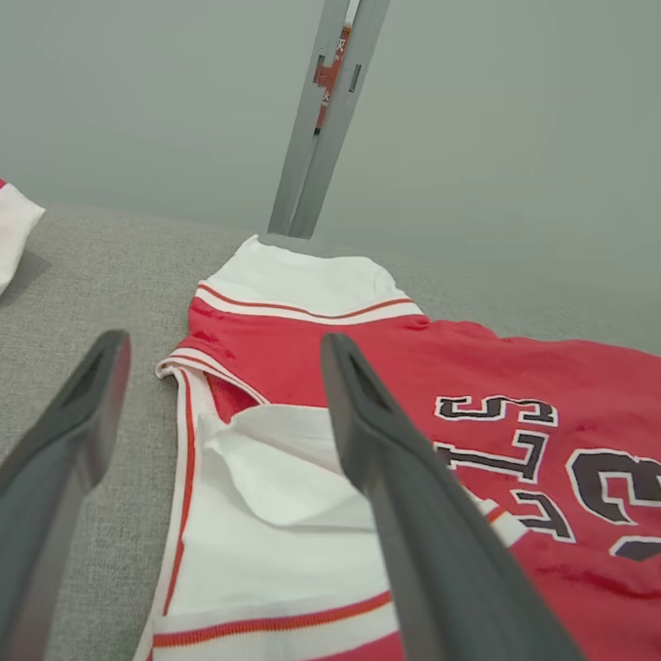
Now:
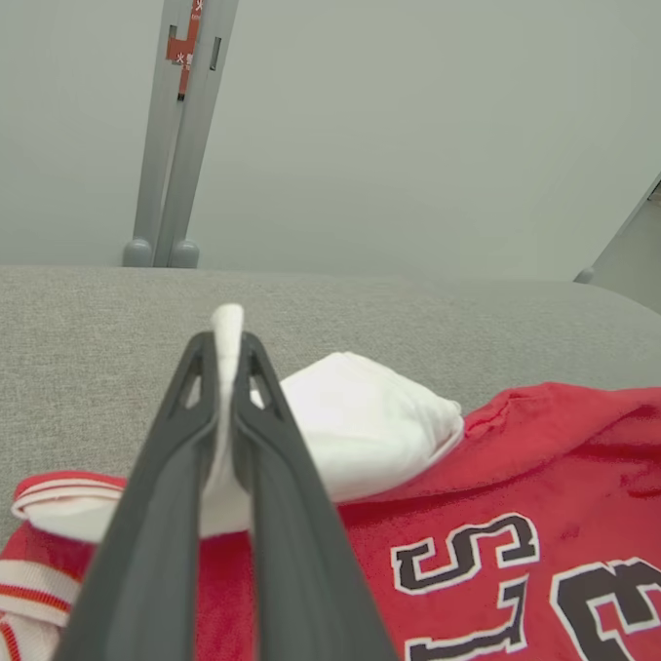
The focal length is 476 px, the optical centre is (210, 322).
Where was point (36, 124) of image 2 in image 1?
[204, 132]
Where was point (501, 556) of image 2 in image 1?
[522, 416]
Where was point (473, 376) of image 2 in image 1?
[546, 332]
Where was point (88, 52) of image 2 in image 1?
[251, 77]
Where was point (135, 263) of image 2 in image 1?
hidden
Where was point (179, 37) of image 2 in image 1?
[326, 65]
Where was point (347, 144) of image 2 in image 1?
[472, 163]
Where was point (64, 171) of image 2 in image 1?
[220, 171]
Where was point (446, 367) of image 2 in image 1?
[522, 321]
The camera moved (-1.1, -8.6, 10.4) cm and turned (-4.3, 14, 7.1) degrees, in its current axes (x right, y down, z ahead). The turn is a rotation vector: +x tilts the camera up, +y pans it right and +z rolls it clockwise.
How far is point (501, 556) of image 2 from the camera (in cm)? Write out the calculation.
Same point in image 1: (522, 416)
Lens distortion: small
Without the rotation = (522, 416) rotated by (4.3, -14, -7.1) degrees = (380, 343)
Shift in y = 343 - 556 = -213 px
Pixels from centre = 343 - 322 = 21 px
Depth = (focal length × move down - pixels from centre × move ahead) / shift = (476 × (-8.6) - 21 × 10.4) / (-213) = (-4093.6 - 218.4) / (-213) = -4312 / (-213) = 20.2 cm
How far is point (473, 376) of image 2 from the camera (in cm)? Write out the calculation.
Same point in image 1: (546, 332)
Lens distortion: small
Without the rotation = (546, 332) rotated by (4.3, -14, -7.1) degrees = (393, 267)
Shift in y = 267 - 376 = -109 px
Pixels from centre = 267 - 322 = -55 px
Depth = (focal length × move down - pixels from centre × move ahead) / shift = (476 × (-8.6) - (-55) × 10.4) / (-109) = (-4093.6 - (-572)) / (-109) = -3521.6 / (-109) = 32.3 cm
